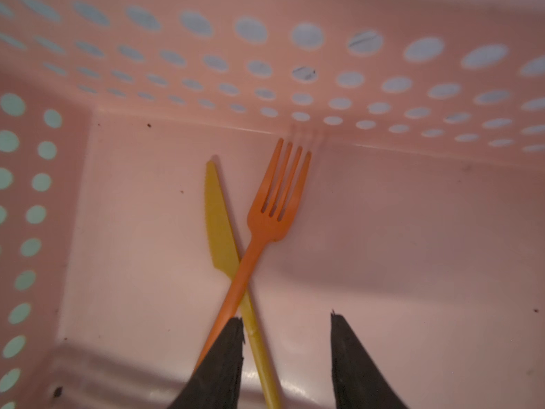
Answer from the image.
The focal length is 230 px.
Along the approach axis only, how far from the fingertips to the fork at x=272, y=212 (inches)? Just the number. 1.7
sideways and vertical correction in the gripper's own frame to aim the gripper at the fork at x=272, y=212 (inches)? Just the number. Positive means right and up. [-0.2, 1.0]
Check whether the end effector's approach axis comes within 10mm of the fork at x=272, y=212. Nope.
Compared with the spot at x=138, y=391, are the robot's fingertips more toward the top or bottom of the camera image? Top.
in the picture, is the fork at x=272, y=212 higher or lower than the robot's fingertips Higher.
